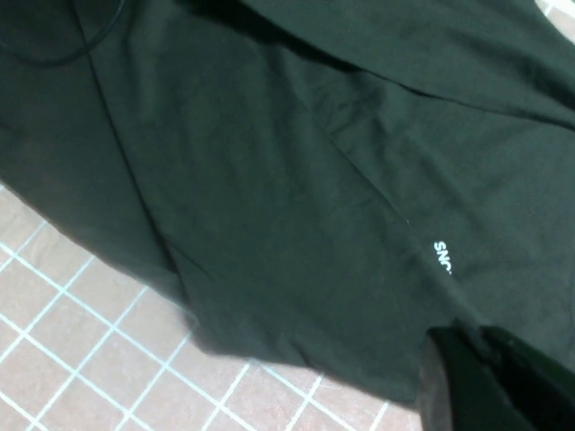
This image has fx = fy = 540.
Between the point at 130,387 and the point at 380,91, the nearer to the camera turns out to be the point at 130,387.
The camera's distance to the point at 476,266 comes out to 0.445 m.
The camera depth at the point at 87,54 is 0.491 m.
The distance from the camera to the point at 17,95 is 0.465 m.
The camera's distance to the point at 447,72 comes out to 0.523 m.
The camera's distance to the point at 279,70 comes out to 0.504 m.
